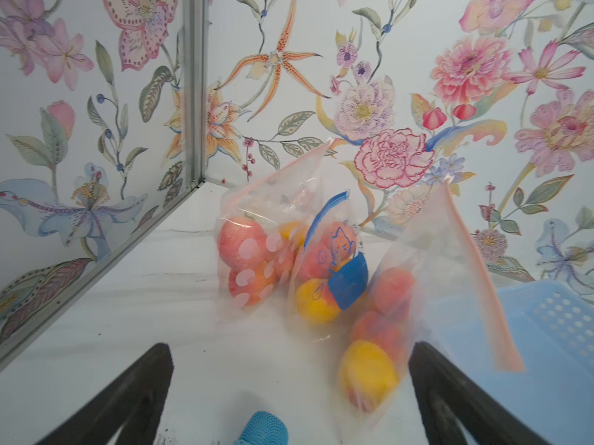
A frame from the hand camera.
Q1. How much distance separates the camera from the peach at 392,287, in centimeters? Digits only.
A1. 31.5

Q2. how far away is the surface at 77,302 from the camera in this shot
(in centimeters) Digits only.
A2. 31.1

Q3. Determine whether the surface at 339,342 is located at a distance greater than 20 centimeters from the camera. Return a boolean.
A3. True

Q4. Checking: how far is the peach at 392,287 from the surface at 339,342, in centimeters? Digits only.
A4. 10.9

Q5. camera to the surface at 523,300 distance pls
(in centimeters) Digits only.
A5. 45.6

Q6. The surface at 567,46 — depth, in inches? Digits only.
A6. 16.1

